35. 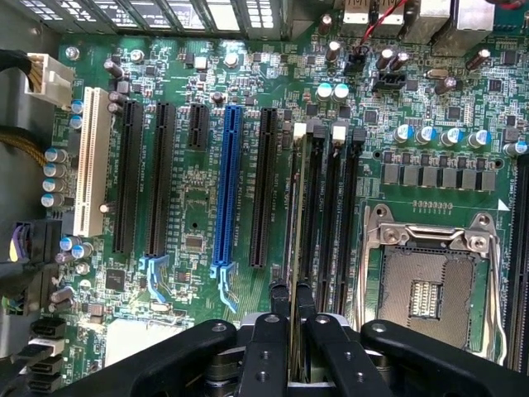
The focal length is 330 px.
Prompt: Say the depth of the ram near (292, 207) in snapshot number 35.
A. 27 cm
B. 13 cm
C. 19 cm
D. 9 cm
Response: C.

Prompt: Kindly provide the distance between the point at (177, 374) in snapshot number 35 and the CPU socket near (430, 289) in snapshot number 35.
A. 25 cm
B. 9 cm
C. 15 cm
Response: C.

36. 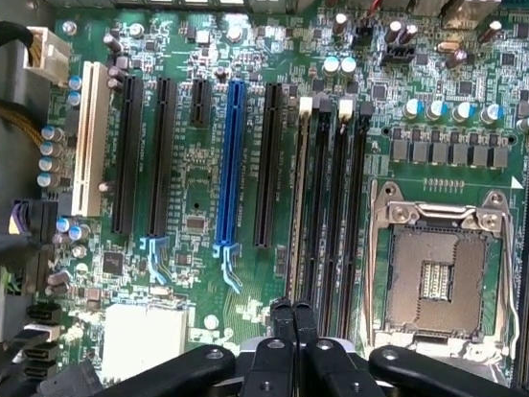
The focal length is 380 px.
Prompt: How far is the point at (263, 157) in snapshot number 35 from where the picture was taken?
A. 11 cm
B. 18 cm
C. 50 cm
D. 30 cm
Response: B.

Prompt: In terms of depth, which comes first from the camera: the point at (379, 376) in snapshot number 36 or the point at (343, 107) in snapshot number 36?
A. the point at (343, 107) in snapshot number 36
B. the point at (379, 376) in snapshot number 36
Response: B.

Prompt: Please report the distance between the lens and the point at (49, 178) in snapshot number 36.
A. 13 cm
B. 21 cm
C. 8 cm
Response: B.

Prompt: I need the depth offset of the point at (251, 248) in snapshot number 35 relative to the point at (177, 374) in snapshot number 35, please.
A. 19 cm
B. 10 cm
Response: B.

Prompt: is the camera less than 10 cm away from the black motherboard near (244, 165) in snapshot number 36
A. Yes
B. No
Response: B.

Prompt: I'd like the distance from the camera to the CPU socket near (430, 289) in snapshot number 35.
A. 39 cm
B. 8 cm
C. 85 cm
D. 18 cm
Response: D.

